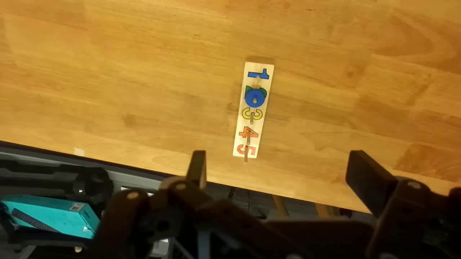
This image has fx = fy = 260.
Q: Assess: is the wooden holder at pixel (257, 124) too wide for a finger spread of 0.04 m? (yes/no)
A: yes
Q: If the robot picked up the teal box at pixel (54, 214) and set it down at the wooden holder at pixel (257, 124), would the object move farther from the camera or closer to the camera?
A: closer
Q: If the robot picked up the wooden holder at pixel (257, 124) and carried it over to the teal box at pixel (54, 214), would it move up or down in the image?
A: down
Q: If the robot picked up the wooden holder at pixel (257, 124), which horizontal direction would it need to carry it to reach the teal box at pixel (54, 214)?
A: left
